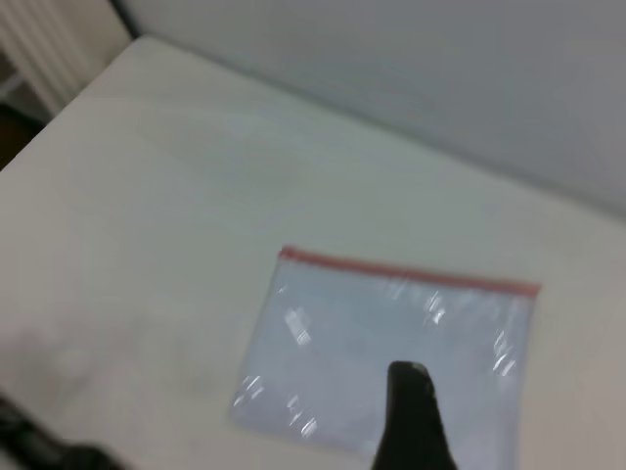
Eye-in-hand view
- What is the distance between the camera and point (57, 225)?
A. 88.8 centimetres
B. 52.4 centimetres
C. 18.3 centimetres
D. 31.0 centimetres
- A.
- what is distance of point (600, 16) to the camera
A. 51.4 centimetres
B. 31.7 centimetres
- A.
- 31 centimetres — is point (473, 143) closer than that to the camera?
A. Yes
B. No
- B.
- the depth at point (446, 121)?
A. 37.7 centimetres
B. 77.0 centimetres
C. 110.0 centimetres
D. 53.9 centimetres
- B.
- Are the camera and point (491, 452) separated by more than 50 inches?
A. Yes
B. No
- B.
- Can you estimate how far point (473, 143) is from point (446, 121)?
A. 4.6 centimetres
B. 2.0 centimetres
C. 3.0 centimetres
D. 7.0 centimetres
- A.
